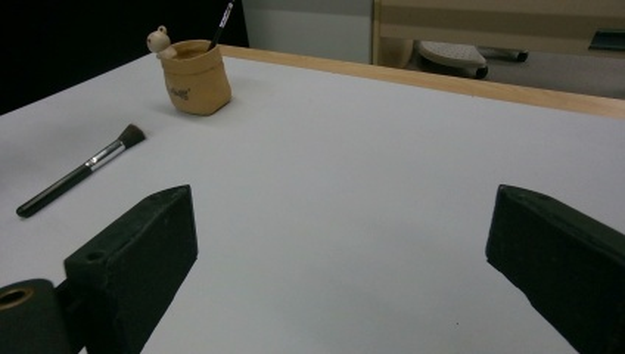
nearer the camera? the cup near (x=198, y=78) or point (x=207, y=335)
Point (x=207, y=335).
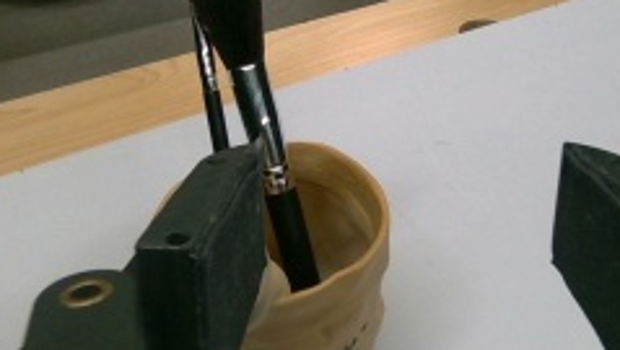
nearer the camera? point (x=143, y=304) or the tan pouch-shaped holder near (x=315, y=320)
Point (x=143, y=304).
